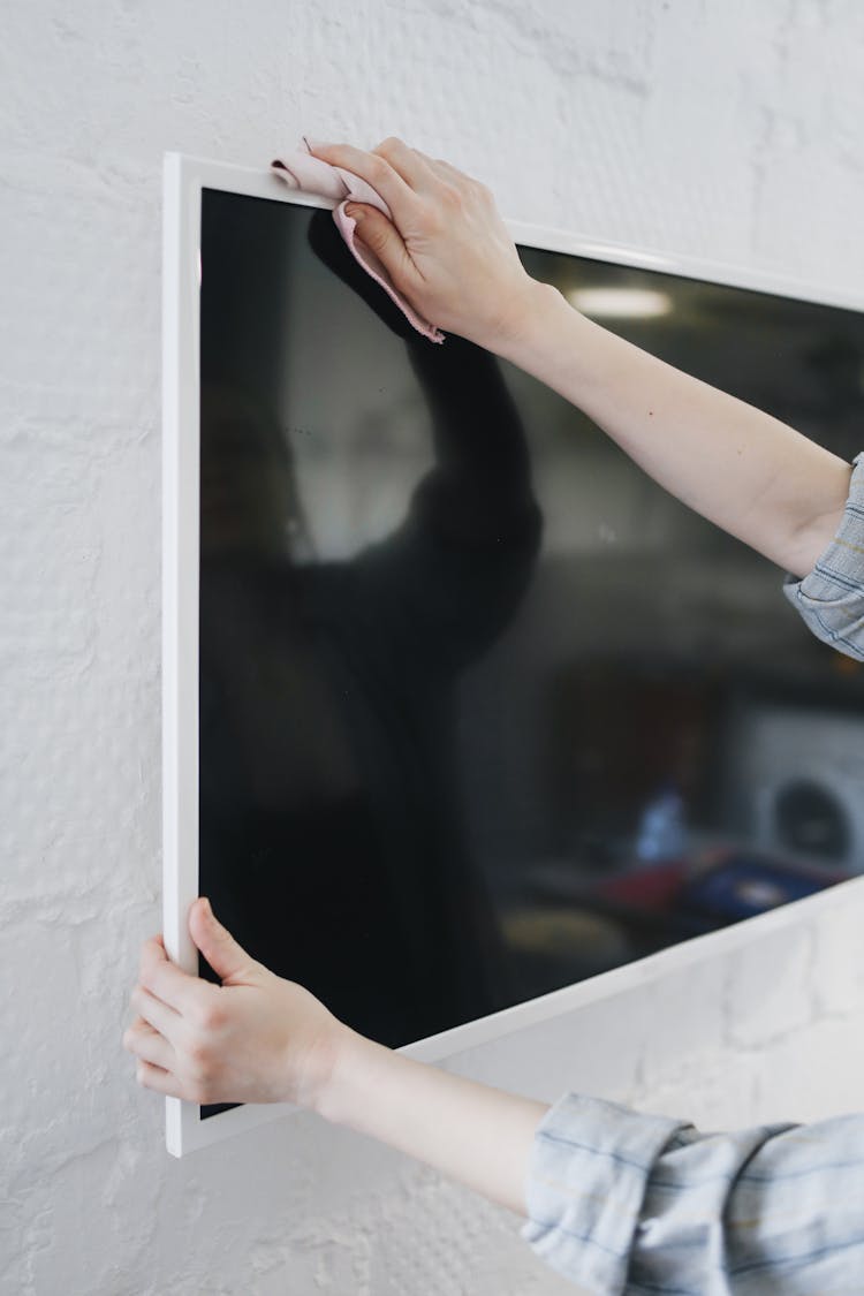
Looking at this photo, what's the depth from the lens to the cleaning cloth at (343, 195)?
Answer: approx. 1.036 m
